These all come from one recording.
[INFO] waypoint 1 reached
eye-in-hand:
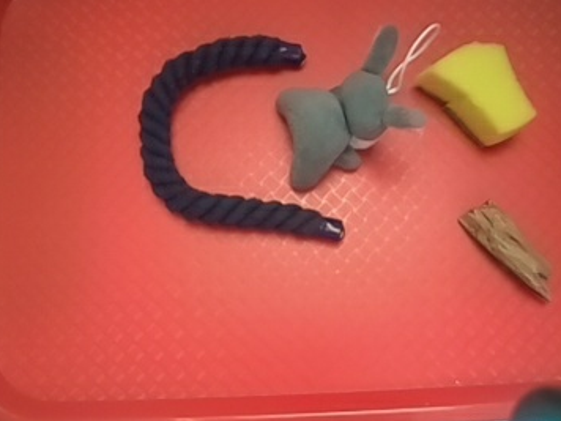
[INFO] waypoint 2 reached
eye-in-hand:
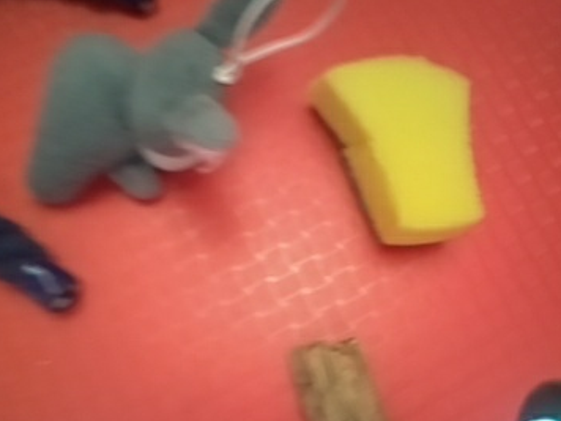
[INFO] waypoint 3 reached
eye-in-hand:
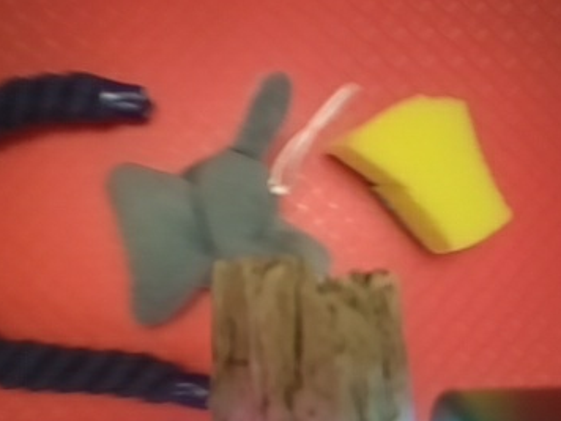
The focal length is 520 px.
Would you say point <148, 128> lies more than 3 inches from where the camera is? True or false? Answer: true
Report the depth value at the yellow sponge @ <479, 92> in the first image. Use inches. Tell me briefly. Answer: 11 inches or so.
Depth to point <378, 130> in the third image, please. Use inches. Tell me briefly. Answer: Approximately 7 inches.
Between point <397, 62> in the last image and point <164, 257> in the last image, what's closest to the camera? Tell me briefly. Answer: Point <164, 257> in the last image is nearer the lens.
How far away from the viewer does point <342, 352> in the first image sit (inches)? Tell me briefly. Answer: Approximately 11 inches.
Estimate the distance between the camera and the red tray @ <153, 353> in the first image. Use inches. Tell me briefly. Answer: Looks like 11 inches.
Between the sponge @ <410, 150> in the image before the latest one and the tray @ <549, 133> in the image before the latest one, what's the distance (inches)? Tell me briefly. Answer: 3 inches
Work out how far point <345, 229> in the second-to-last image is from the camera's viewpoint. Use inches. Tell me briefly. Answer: That's 7 inches.
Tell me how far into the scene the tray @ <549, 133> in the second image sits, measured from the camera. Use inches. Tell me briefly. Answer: I'd estimate 7 inches.
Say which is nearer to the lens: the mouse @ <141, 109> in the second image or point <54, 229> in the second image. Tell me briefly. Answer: I'd say the mouse @ <141, 109> in the second image.
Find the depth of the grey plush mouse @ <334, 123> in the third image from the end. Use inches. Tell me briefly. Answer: 11 inches, roughly.
